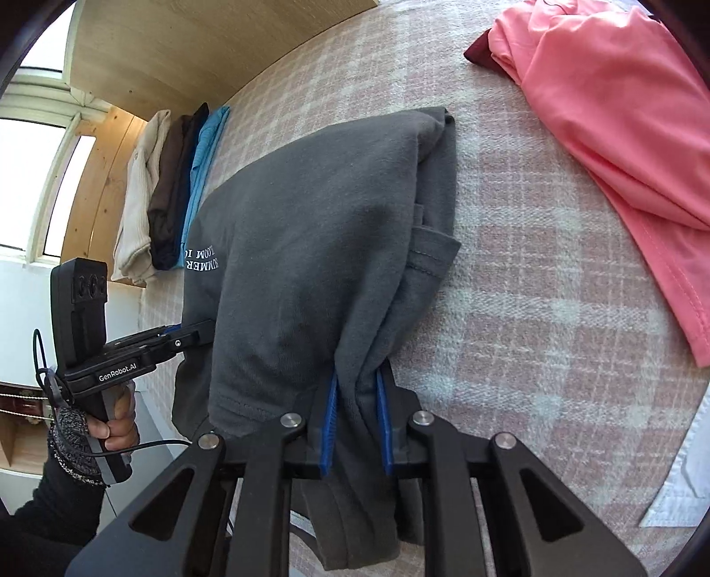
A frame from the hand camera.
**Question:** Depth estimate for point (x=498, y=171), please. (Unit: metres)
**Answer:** 0.107

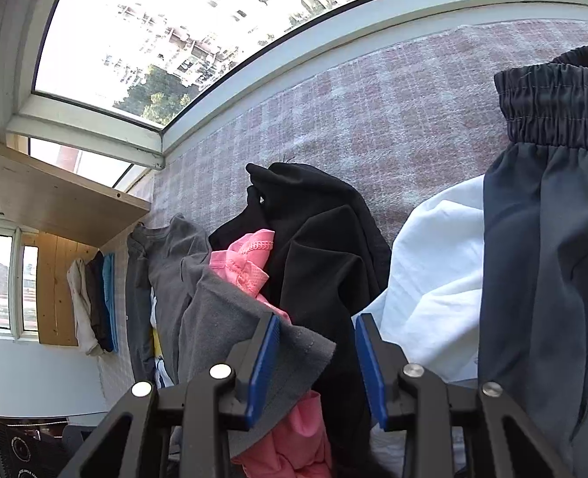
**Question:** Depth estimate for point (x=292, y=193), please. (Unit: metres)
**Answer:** 0.201

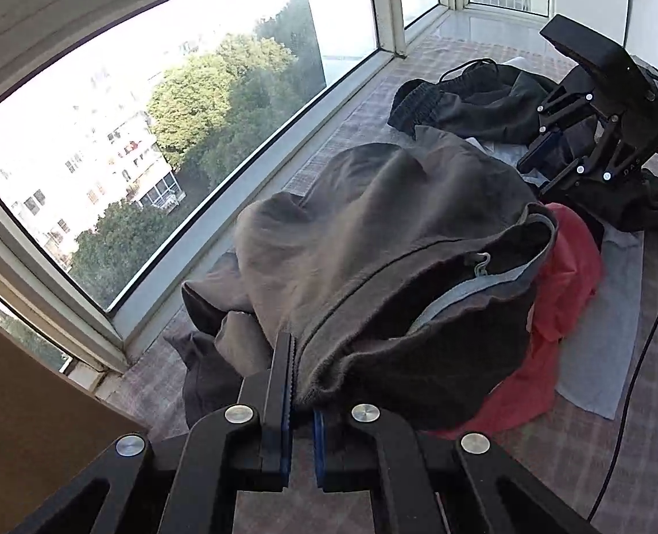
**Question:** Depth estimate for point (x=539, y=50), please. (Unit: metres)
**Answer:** 0.786

